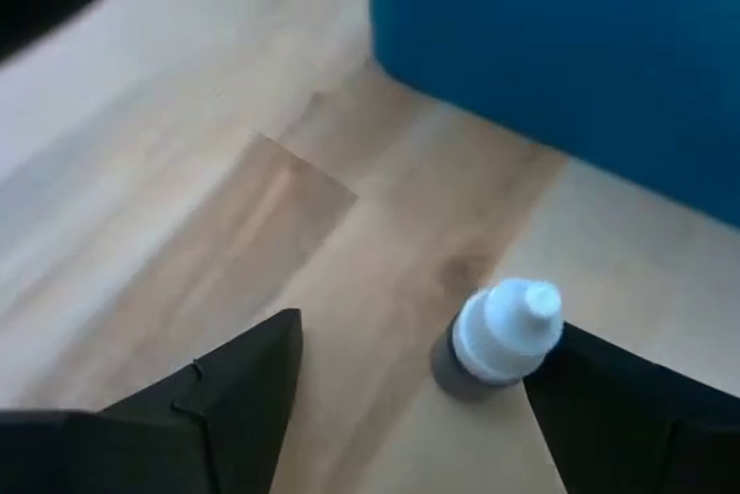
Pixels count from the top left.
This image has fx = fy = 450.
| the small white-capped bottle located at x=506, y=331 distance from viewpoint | 0.09 m. |
